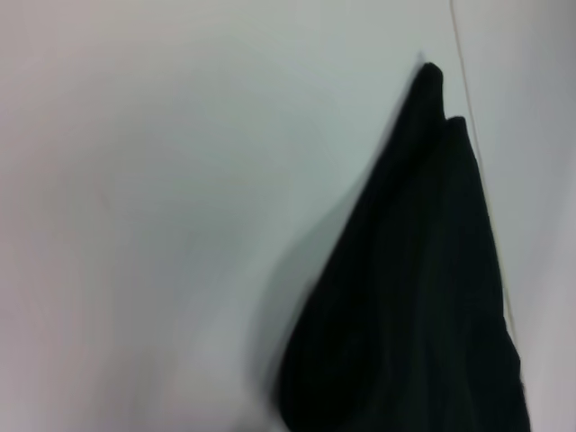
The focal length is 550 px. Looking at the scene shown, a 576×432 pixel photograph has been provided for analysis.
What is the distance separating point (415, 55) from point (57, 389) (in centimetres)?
23.2

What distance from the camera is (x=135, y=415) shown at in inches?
5.37

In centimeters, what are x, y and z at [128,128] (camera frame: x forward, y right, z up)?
(13.1, -3.7, 2.2)

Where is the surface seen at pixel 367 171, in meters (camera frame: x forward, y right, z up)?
(0.240, 0.038, 0.021)

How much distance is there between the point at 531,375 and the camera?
56.9 cm

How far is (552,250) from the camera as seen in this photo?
633mm

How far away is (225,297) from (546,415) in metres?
0.636

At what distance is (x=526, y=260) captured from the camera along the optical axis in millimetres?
524

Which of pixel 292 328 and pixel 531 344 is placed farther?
pixel 531 344

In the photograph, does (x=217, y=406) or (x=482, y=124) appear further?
(x=482, y=124)

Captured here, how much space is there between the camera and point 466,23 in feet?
1.133

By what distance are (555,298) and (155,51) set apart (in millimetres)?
661

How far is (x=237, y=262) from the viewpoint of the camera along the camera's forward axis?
167mm

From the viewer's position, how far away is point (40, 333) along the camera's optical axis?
4.51 inches

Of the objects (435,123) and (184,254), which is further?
(435,123)

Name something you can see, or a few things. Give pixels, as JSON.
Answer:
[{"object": "shirt", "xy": [422, 297]}]

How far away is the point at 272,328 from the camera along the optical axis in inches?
7.26

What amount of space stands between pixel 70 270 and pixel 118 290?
0.014 meters
